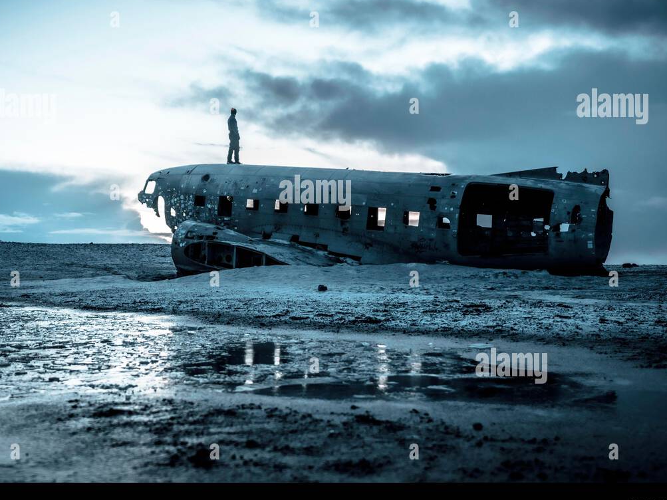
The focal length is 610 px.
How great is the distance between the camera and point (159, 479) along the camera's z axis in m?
3.88

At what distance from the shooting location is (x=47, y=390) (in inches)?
248

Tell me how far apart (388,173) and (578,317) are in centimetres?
1304

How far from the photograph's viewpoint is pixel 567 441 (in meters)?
4.78

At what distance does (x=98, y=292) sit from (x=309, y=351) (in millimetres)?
11734

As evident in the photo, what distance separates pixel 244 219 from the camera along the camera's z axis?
25.1 m

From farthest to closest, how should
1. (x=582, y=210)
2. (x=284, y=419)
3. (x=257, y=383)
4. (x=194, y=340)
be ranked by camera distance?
(x=582, y=210) > (x=194, y=340) > (x=257, y=383) > (x=284, y=419)

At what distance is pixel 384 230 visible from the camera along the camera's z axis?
23.6m

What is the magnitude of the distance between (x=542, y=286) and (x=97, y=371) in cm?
1537

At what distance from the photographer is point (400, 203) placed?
23375 millimetres

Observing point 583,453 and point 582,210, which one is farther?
point 582,210

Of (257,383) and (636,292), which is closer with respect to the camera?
(257,383)

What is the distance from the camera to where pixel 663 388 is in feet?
21.9

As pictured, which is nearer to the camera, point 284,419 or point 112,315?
point 284,419

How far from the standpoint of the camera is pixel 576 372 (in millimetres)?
7617

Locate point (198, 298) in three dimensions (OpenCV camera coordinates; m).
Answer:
(-3.63, 1.29, 16.37)

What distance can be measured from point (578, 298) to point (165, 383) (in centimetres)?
1236

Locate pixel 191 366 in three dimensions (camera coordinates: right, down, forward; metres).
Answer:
(-1.79, 1.46, 7.69)

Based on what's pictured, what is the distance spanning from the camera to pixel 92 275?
27289mm

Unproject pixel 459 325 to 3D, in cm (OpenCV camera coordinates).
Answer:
(243, 145, 1196)

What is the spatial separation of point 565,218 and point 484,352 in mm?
14257

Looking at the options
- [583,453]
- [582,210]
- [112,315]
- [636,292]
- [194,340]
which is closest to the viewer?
[583,453]
